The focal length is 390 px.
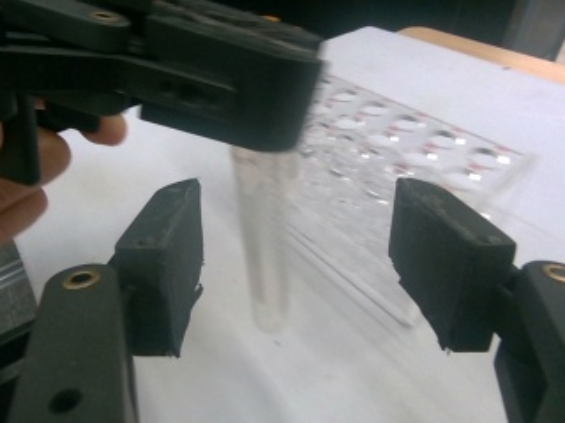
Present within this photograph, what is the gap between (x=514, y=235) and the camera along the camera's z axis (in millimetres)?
249

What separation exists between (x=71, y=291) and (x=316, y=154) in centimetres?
15.8

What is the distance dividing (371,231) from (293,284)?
0.059 m

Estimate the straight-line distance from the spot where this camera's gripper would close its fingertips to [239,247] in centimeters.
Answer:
14.2

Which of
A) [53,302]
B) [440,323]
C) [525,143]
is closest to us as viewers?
[53,302]

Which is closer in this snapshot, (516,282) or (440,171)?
(516,282)

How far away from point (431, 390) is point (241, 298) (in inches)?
4.22

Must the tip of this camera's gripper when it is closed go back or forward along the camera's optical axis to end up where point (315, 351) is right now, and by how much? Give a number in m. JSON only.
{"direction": "forward", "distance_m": 0.084}

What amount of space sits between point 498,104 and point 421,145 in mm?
223

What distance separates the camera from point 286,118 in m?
0.086

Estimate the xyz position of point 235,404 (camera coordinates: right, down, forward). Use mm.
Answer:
(-22, 91, 179)

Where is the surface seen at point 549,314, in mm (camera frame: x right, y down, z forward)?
(43, 17, 63)

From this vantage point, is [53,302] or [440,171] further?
[440,171]

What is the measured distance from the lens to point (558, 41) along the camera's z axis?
66.95 inches

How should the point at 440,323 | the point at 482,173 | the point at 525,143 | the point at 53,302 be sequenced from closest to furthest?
the point at 53,302 → the point at 440,323 → the point at 482,173 → the point at 525,143

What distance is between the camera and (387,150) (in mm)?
203

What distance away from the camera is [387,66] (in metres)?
0.444

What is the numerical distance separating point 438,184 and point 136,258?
0.148m

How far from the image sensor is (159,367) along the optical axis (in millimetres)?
193

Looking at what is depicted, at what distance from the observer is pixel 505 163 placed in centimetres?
19.0

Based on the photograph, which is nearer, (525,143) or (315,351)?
(315,351)

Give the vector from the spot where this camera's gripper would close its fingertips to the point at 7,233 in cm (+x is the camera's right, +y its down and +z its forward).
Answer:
(-10.5, 0.2, 2.3)

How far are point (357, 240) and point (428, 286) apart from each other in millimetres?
122

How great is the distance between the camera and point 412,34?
56.8cm

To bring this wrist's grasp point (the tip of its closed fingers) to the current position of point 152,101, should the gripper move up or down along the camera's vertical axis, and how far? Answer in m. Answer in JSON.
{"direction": "up", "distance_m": 0.031}

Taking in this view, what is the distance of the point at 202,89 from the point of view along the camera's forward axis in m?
0.081

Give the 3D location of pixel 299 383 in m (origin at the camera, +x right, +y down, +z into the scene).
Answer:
(0.008, 0.083, 0.185)
